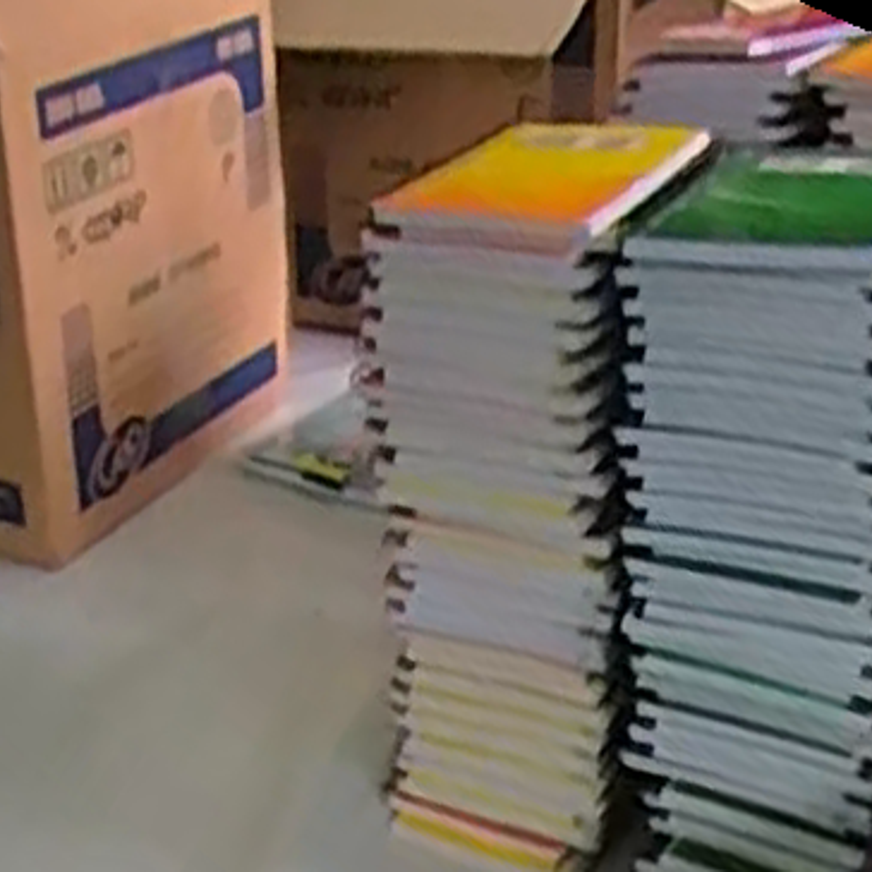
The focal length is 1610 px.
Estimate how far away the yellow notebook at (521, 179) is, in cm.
59.5
